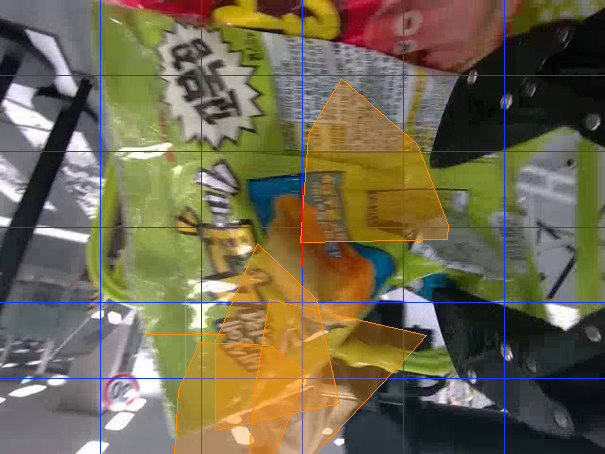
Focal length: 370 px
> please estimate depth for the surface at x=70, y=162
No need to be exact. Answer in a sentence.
The surface at x=70, y=162 sits about 2.6 m away.
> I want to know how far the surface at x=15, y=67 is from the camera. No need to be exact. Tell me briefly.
Close to 1.6 m.
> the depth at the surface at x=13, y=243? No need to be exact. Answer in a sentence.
I'd estimate 1.5 m.
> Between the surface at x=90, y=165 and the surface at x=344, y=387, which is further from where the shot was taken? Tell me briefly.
Farther: the surface at x=90, y=165
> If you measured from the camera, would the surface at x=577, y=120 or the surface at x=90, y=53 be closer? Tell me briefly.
the surface at x=577, y=120
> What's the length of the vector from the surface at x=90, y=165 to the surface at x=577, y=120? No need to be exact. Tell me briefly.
Roughly 3.0 m.
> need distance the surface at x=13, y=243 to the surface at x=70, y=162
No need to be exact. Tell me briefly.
Looks like 1.3 m.
